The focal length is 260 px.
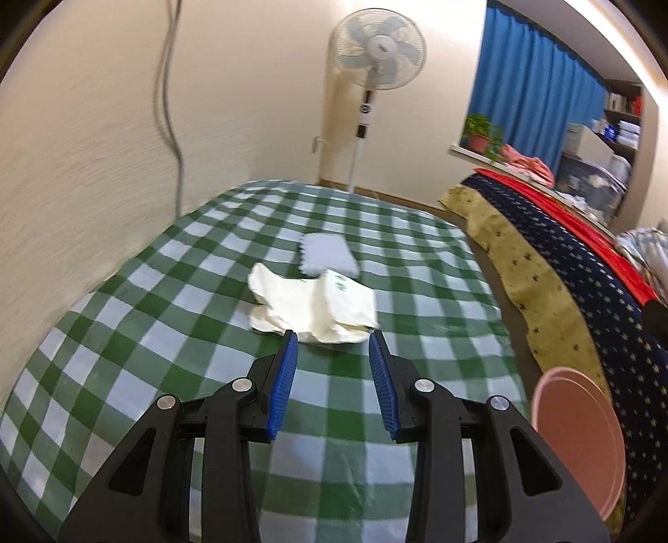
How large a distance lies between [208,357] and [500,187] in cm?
92.2

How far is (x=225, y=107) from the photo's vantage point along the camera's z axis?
1.165 feet

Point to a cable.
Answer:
(165, 104)

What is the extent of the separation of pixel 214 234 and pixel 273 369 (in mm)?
274

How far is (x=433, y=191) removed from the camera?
4.795 feet

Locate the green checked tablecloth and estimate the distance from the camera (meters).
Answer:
(125, 334), 0.152 meters

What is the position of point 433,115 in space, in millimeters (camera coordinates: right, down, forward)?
(567, -901, 1200)

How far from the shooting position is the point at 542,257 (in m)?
0.447

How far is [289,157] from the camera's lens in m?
0.842

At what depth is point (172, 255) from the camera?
0.248m

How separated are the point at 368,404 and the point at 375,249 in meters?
0.241

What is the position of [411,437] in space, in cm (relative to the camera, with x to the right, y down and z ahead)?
(2.2, 4.8, 6.1)

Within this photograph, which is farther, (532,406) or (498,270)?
(498,270)

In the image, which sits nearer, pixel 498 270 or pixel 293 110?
pixel 498 270

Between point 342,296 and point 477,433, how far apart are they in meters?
0.195

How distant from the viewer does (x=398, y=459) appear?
0.136 metres

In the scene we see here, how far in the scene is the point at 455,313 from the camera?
268 mm

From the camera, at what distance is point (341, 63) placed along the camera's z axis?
0.884 m

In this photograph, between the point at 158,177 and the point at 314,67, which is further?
the point at 314,67
